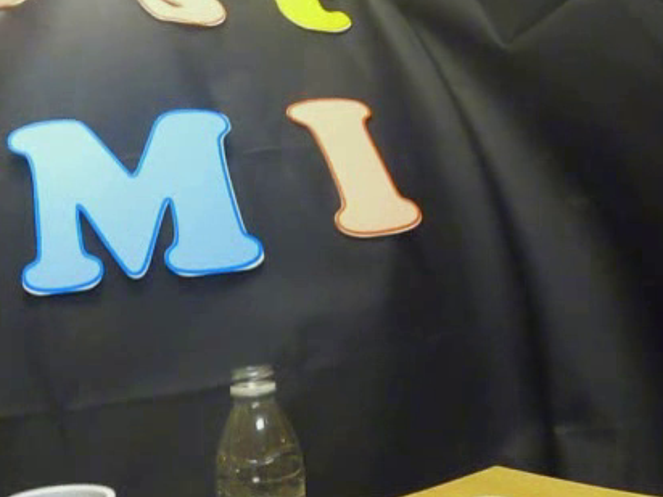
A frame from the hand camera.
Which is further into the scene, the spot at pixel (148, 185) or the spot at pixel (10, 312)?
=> That's the spot at pixel (148, 185).
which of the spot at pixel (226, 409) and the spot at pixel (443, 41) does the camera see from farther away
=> The more distant is the spot at pixel (443, 41).
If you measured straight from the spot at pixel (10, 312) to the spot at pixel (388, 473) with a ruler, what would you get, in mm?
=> I'd say 633 mm.
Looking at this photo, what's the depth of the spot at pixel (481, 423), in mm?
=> It's about 865 mm away.
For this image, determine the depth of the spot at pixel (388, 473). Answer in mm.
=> 772 mm.
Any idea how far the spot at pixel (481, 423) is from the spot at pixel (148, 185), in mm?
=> It comes to 708 mm.
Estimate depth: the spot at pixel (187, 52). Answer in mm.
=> About 865 mm.
